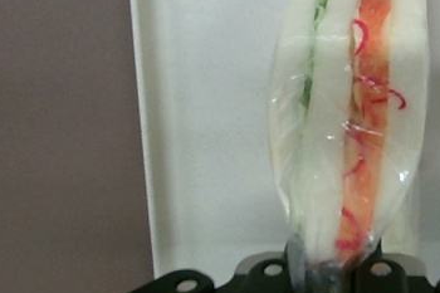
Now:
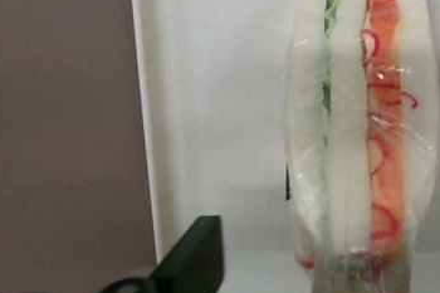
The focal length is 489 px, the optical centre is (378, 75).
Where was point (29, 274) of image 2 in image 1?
[28, 251]
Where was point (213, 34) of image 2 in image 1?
[206, 18]
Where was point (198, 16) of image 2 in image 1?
[192, 2]
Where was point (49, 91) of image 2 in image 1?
[49, 73]
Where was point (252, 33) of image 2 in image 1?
[243, 17]
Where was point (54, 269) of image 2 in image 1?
[53, 246]
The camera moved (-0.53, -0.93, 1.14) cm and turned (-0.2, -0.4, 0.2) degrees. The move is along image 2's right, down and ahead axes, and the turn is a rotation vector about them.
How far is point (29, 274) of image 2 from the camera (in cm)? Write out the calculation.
Same point in image 1: (28, 251)
Lens distortion: small
Without the rotation = (28, 251) rotated by (0.2, 0.4, -0.2) degrees = (34, 249)
Disparity in y = 249 - 274 = -25 px
Pixels from centre = 249 - 75 = 174 px
Depth = (focal length × move down - pixels from centre × move ahead) / disparity = (489 × (-0.93) - 174 × 1.14) / (-25) = (-454.77 - 198.36) / (-25) = -653.13 / (-25) = 26.1 cm
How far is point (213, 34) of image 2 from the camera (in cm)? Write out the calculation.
Same point in image 1: (206, 18)
Lens distortion: small
Without the rotation = (206, 18) rotated by (0.2, 0.4, -0.2) degrees = (210, 17)
Disparity in y = 17 - 34 = -17 px
Pixels from centre = 17 - 75 = -58 px
Depth = (focal length × move down - pixels from centre × move ahead) / disparity = (489 × (-0.93) - (-58) × 1.14) / (-17) = (-454.77 - (-66.12)) / (-17) = -388.65 / (-17) = 22.9 cm
